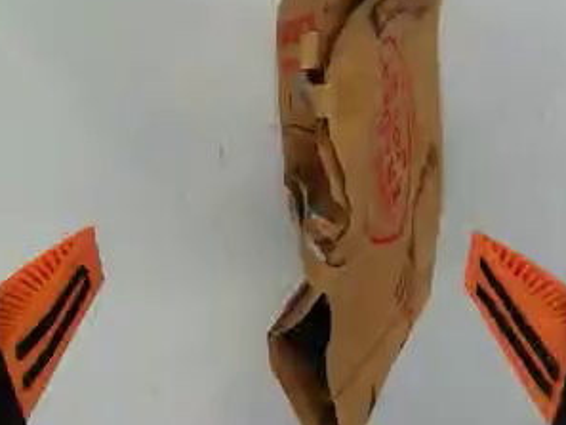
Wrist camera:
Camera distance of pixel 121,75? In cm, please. 56.8 centimetres from the camera.
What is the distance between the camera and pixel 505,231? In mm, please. I'd estimate 601 millimetres.
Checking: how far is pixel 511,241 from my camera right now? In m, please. I'd estimate 0.604 metres.
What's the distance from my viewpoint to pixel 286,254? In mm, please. Estimated at 628 millimetres.
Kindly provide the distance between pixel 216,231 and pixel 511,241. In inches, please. 15.4 inches
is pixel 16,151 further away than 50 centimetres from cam Yes.
